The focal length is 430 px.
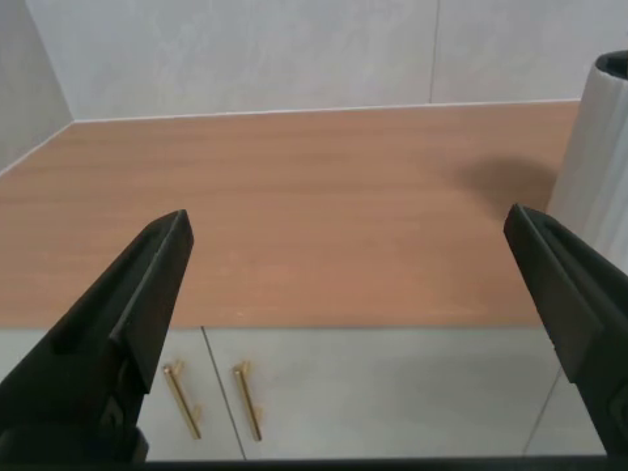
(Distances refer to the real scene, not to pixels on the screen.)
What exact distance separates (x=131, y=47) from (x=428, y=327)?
78.3 cm

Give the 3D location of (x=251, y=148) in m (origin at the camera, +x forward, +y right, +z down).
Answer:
(0.755, -0.111, -0.153)

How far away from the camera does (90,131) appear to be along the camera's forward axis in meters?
0.871

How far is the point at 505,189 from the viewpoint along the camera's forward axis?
0.586 meters

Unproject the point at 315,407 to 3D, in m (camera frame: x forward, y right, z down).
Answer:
(0.518, 0.001, 0.210)

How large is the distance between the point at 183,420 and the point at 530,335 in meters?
0.427

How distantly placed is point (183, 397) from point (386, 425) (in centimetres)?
25.7

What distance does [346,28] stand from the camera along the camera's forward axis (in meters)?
0.810

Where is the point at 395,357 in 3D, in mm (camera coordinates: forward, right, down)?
(450, 86, 130)

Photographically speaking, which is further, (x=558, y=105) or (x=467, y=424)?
(x=558, y=105)

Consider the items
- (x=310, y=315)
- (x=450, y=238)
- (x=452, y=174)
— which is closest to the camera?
(x=310, y=315)

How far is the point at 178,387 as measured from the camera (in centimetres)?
48.8

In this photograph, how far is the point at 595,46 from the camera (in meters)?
0.816

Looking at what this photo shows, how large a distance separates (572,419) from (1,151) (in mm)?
974

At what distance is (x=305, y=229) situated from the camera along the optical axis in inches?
20.92

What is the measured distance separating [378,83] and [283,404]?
65.0cm

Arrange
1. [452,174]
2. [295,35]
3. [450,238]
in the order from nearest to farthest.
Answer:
[450,238] < [452,174] < [295,35]

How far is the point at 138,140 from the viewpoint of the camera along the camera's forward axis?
32.09 inches

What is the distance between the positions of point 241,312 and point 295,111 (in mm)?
592

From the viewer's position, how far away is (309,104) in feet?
2.950

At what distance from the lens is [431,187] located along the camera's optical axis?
602mm

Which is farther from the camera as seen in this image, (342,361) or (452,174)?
(452,174)

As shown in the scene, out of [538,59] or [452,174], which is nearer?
[452,174]
